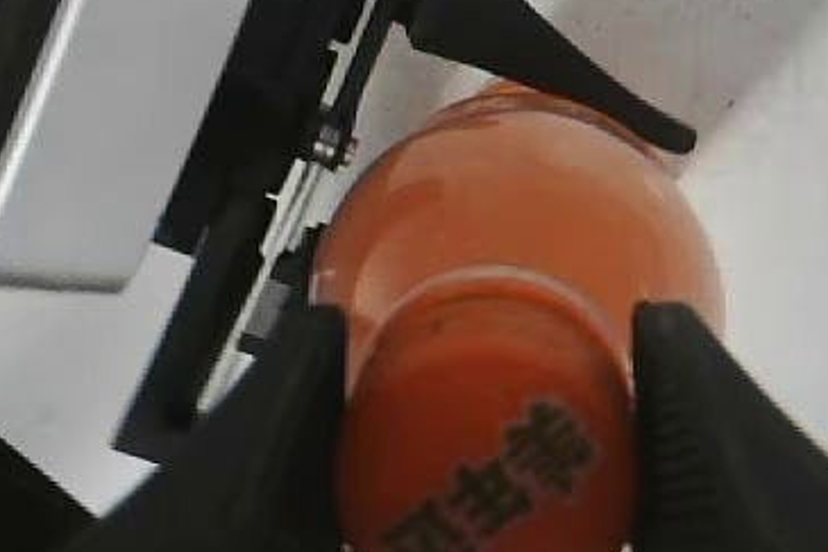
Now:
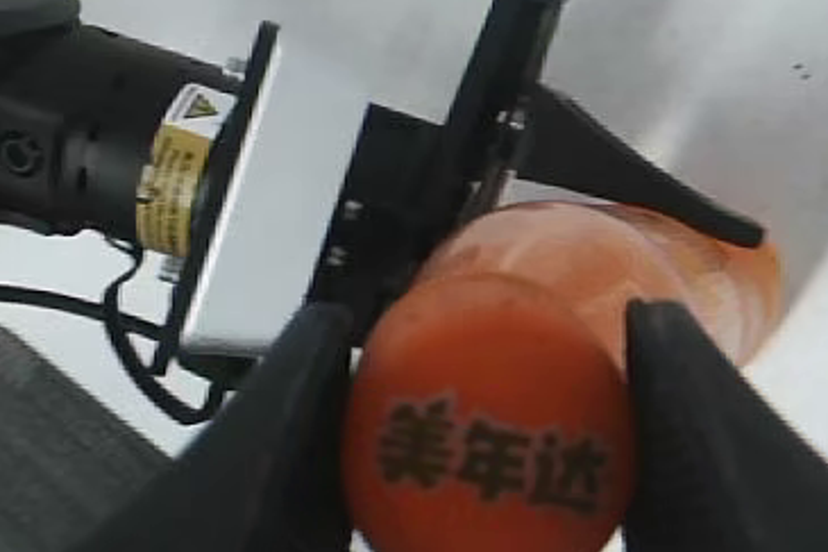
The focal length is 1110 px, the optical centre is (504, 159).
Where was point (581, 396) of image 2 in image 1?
moved
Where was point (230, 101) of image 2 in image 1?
out of view
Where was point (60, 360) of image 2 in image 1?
out of view
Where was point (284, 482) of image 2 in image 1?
on the gripper
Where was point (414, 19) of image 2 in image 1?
out of view
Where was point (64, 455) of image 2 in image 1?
out of view
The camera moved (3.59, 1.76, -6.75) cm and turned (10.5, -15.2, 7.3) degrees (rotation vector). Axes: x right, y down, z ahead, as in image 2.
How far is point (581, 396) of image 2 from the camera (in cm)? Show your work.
Same point in image 1: it moved, so can't triangulate
Depth by eye ~ 10.3 cm
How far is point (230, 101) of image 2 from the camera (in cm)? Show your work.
Same point in image 1: out of view, so can't triangulate
Depth by eye ~ 30.0 cm
